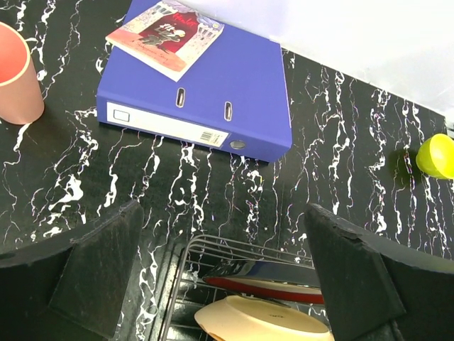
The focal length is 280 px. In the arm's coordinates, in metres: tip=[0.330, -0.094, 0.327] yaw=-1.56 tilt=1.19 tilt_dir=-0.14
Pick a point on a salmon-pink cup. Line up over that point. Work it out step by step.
Salmon-pink cup: pixel (21, 97)
Spot straight below the gripper: (155, 239)
Gap right in the picture ≈ -0.186 m
Gap up in the picture ≈ 0.161 m
Picture right, in the arm's axes = (cos(yaw), sin(yaw)) = (cos(-1.56), sin(-1.56)) = (0.011, -1.000)
Picture up, in the arm's axes = (-sin(yaw), cos(yaw)) = (1.000, 0.011)
Move = gap right · picture right + gap up · picture up = -0.186 · (0.011, -1.000) + 0.161 · (1.000, 0.011) = (0.159, 0.188) m
Target = tip + move = (0.330, -0.094) + (0.159, 0.188) = (0.489, 0.094) m
Distance to move = √(0.159² + 0.188²) = 0.246 m
Already lined up (within 0.02 m)? 0.246 ≥ 0.02, so no
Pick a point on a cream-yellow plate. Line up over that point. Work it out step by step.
Cream-yellow plate: pixel (235, 317)
Spot straight below the gripper: (155, 239)
Gap right in the picture ≈ 0.079 m
Gap up in the picture ≈ -0.091 m
Picture right, in the arm's axes = (cos(yaw), sin(yaw)) = (cos(-1.56), sin(-1.56)) = (0.011, -1.000)
Picture up, in the arm's axes = (-sin(yaw), cos(yaw)) = (1.000, 0.011)
Move = gap right · picture right + gap up · picture up = 0.079 · (0.011, -1.000) + (-0.091) · (1.000, 0.011) = (-0.090, -0.080) m
Target = tip + move = (0.330, -0.094) + (-0.090, -0.080) = (0.240, -0.174) m
Distance to move = √((-0.090)² + (-0.080)²) = 0.120 m
Already lined up (within 0.02 m)? 0.120 ≥ 0.02, so no
